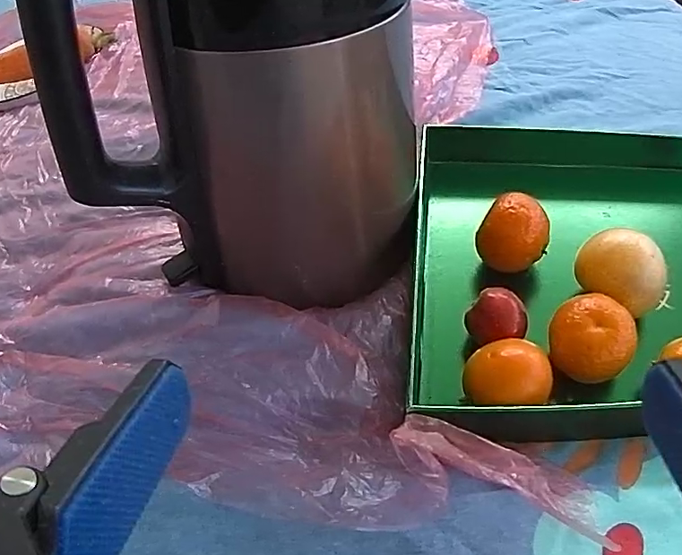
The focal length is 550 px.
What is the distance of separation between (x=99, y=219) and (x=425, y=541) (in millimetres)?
300

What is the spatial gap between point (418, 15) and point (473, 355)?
0.481 metres

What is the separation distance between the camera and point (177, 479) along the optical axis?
0.237 metres

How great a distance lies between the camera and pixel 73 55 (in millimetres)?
197

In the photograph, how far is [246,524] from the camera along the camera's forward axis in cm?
22.2

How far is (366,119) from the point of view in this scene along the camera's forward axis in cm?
24.8

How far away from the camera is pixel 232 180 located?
0.263 metres

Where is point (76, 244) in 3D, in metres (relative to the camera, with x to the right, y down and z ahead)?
(-0.186, -0.018, 0.354)

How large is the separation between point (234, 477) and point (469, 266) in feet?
0.588

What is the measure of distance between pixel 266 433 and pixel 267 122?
0.142 metres

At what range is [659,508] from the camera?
0.667ft

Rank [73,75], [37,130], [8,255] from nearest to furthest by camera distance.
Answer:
[73,75] < [8,255] < [37,130]

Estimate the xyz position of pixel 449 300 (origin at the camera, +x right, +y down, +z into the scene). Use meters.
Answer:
(0.060, 0.014, 0.306)

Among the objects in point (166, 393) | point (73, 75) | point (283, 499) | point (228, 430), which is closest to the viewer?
point (166, 393)

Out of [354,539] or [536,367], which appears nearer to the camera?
[354,539]

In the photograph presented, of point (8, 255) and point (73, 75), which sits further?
point (8, 255)

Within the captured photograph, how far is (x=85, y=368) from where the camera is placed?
0.284 metres

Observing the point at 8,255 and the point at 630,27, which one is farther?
the point at 630,27

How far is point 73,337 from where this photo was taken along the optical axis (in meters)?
0.296

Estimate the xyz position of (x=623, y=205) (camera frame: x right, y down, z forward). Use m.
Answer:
(0.193, -0.046, 0.342)

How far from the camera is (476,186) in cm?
37.0

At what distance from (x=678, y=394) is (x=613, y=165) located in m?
0.333

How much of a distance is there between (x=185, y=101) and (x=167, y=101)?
10 mm
